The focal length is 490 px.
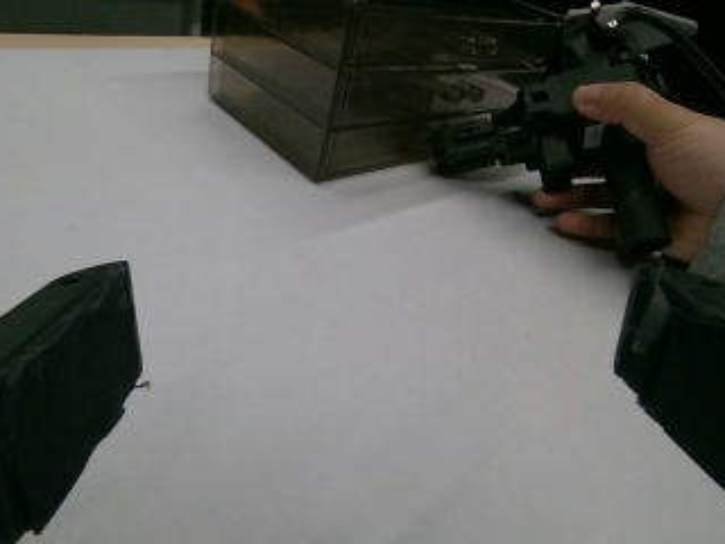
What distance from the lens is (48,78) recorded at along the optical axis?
32.5 cm

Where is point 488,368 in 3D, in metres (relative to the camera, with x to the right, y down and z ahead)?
(0.055, 0.042, 0.217)

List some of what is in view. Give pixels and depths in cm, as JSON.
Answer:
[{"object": "drawer box", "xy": [372, 91], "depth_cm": 28.9}]

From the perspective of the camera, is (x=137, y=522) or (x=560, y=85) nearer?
(x=137, y=522)

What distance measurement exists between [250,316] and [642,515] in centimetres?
16.5

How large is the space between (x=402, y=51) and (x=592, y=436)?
0.224m

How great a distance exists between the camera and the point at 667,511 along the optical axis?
0.602ft

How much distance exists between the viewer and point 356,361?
0.200 meters

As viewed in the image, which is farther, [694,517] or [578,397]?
[578,397]

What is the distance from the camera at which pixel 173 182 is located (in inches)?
10.48

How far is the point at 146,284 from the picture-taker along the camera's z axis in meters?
0.202

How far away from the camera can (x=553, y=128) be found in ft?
1.042

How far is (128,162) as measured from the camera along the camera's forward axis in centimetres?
27.1

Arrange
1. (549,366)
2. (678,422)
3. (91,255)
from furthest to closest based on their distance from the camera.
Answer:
(549,366) > (91,255) > (678,422)

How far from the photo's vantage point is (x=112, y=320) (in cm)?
7.9

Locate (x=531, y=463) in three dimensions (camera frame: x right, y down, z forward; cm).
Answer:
(6.2, 7.1, 18.4)

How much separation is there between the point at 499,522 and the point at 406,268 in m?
0.130

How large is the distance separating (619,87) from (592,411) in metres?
0.185
